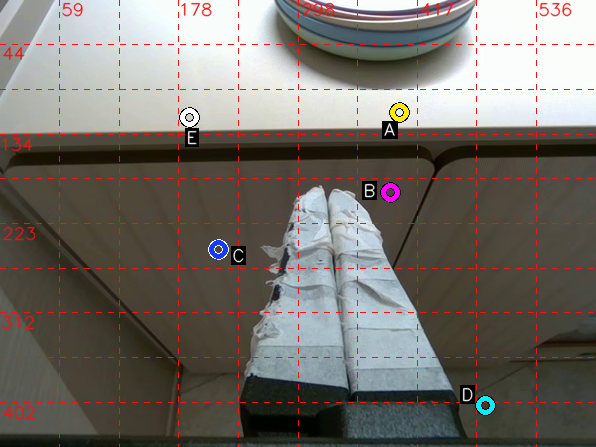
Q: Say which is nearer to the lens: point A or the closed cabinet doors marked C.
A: Point A
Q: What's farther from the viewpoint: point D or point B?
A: Point D
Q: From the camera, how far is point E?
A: 14.0 in
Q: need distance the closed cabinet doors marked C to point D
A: 37.2 in
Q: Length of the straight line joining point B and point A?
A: 3.6 in
